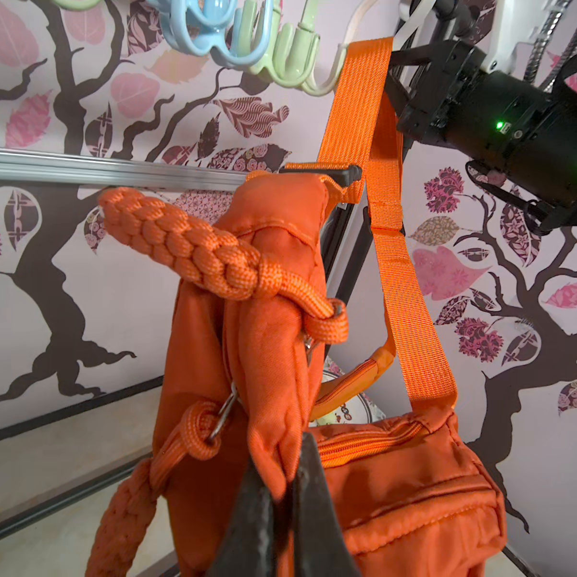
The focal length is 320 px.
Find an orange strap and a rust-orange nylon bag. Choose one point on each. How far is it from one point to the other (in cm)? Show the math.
Orange strap: pixel (360, 137), depth ≈ 27.6 cm
Rust-orange nylon bag: pixel (255, 283), depth ≈ 8.6 cm
Offset in the image plane ≈ 13.7 cm
Depth offset = 27.6 - 8.6 = 19.0 cm
Distance = √(offset in the image plane² + depth offset²) = √(13.7² + 19.0²) = 23.4 cm
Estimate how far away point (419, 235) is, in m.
0.723
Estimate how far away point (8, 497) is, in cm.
45.7
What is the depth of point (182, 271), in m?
0.086
